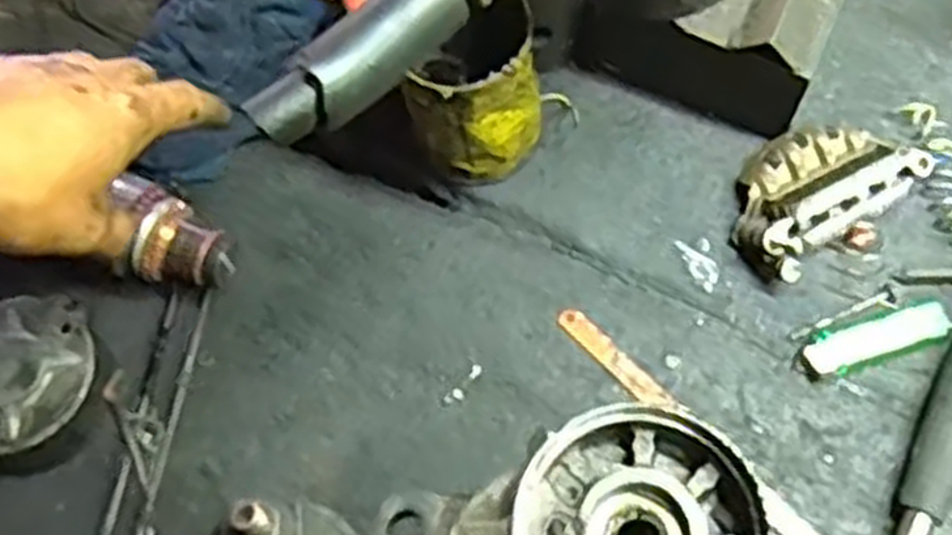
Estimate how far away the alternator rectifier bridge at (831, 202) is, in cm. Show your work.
Opposite edges: (759, 275), (922, 149)
True size ≈ 11.6 cm
Apparent size = √((922 − 759)² + (275 − 149)²) = 206 px
Focal length ≈ 1040 px
Distance from the camera = focal length × true size / apparent size = 1040 × 11.6 / 206 = 58.6 cm
